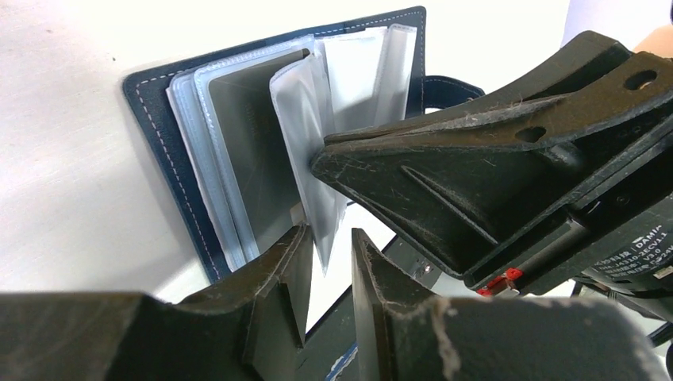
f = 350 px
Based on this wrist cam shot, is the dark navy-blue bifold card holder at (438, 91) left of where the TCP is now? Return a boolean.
false
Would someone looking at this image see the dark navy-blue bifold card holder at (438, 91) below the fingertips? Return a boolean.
false
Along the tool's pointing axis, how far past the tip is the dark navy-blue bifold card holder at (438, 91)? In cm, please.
roughly 11.5 centimeters
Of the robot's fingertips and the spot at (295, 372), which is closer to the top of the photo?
the robot's fingertips
